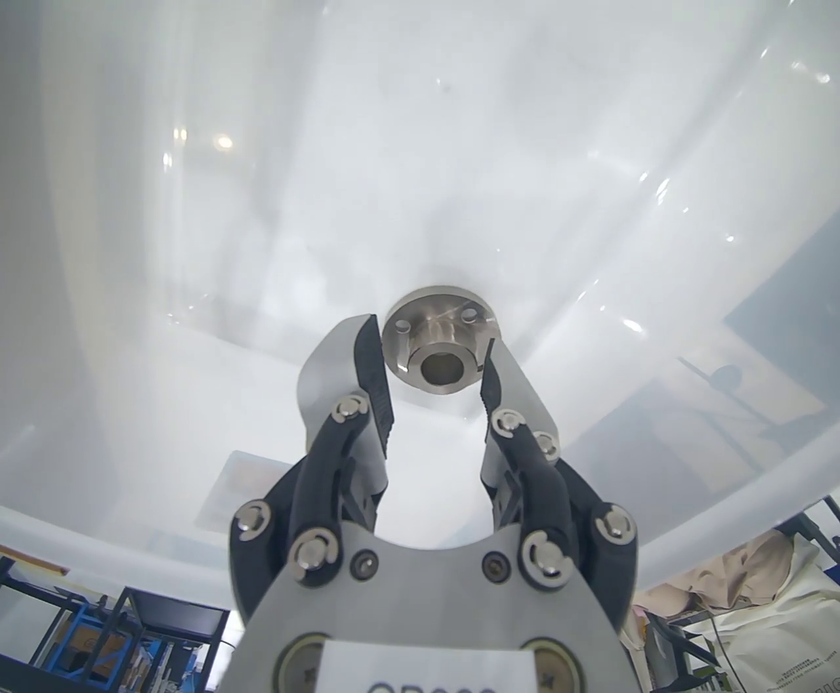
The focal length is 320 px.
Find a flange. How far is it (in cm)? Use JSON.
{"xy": [438, 333], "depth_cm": 13.4}
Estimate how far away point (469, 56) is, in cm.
8.9
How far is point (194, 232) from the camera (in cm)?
12.0
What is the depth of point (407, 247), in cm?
12.5
